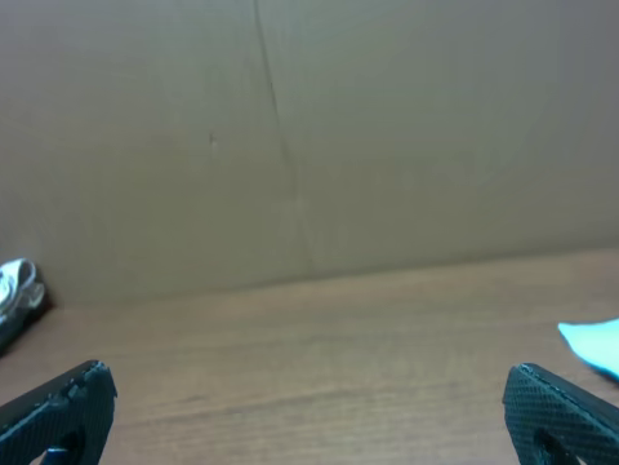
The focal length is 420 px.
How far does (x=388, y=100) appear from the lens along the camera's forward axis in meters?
0.56

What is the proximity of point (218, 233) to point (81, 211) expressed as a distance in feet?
0.74

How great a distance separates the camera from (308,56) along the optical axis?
54.6 centimetres

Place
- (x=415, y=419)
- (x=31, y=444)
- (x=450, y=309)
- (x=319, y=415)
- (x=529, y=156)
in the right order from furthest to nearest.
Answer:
(x=529, y=156), (x=450, y=309), (x=319, y=415), (x=415, y=419), (x=31, y=444)

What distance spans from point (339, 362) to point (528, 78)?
1.398 ft

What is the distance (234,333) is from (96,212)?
1.018 ft

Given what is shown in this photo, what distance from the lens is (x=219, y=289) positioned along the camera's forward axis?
700 mm

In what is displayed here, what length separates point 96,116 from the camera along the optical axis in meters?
0.60

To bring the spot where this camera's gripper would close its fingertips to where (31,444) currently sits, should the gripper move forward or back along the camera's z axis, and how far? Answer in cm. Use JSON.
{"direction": "back", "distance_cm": 2.7}

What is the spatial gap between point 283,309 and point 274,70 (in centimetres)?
32.8

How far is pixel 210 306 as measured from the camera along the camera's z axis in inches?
25.65

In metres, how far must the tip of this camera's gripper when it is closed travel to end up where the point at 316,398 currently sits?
0.34

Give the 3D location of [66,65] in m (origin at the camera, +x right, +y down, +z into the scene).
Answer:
(-0.339, -0.233, 0.577)

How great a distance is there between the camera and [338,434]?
0.37 meters

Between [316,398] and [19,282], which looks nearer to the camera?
[316,398]

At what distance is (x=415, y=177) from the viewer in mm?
595

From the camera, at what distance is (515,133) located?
559 mm

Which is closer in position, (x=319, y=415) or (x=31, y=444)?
(x=31, y=444)

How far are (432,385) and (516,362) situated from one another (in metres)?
0.09

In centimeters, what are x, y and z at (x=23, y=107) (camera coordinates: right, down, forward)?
(-42.0, -18.3, 60.8)

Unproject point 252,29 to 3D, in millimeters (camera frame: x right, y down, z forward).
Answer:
(-74, -262, 537)

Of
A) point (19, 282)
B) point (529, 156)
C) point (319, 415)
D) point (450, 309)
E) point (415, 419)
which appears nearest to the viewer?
point (415, 419)

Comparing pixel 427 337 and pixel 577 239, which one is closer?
pixel 427 337

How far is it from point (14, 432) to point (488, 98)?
1.950ft

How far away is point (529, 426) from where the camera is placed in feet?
0.28

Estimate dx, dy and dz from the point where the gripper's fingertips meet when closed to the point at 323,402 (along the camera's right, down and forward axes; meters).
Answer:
(0.014, 0.131, 0.314)

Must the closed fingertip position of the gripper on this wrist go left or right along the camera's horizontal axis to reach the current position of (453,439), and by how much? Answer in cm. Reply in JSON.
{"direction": "right", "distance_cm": 11.8}
